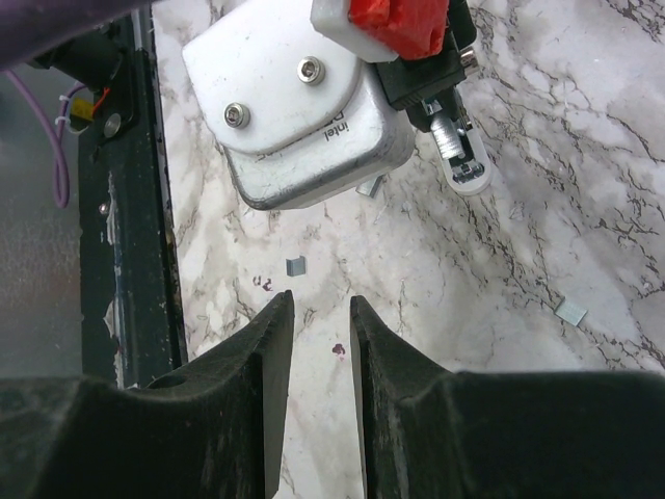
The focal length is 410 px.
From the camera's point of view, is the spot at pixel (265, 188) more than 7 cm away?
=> Yes.
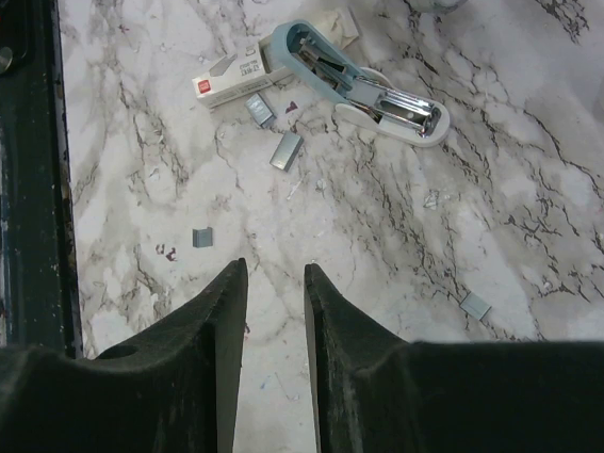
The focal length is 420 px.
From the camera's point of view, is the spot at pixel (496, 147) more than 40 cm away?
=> No.
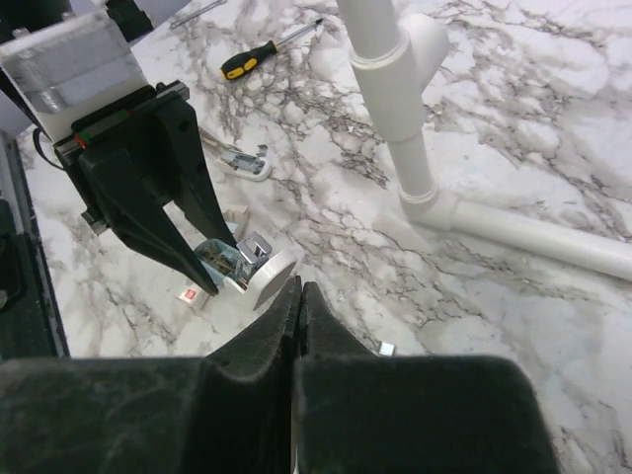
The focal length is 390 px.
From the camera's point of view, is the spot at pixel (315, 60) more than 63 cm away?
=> No.
